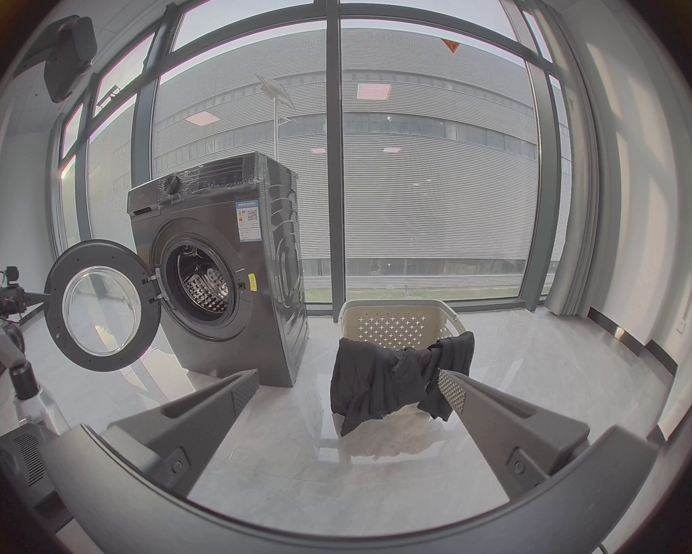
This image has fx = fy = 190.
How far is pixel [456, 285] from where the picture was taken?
125.0 centimetres
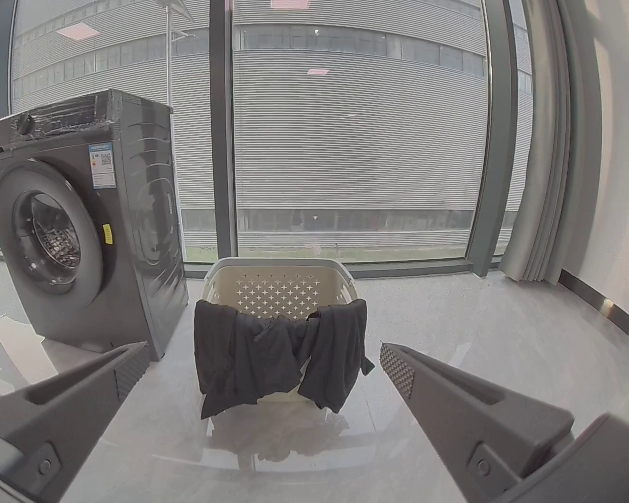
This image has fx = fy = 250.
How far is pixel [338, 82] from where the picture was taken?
101.7 centimetres
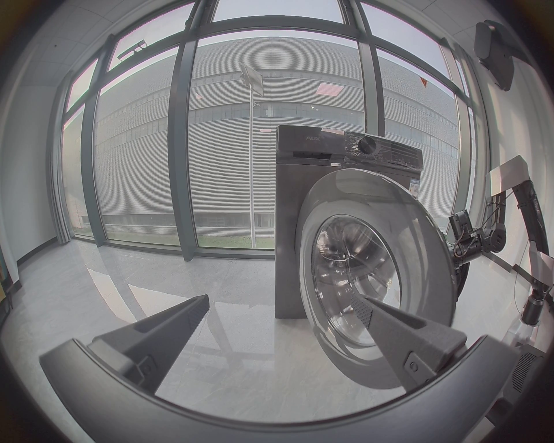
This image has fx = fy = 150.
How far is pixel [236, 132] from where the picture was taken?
98.4 centimetres
